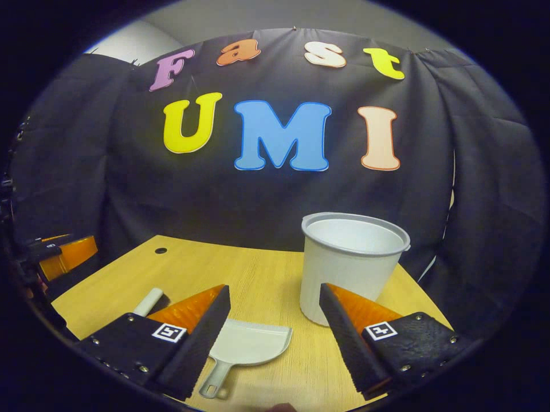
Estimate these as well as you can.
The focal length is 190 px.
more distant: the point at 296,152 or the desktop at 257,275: the point at 296,152
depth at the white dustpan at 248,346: 0.226 m
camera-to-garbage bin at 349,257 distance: 0.230 m
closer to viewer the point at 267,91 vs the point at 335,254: the point at 335,254
